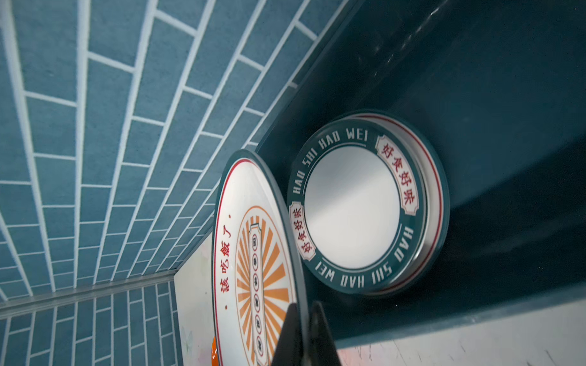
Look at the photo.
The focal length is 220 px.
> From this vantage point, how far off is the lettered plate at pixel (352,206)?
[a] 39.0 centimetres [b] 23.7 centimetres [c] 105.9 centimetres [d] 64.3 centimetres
[b]
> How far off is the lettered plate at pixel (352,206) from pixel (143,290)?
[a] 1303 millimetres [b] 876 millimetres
[b]
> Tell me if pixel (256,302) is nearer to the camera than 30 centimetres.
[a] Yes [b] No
[a]
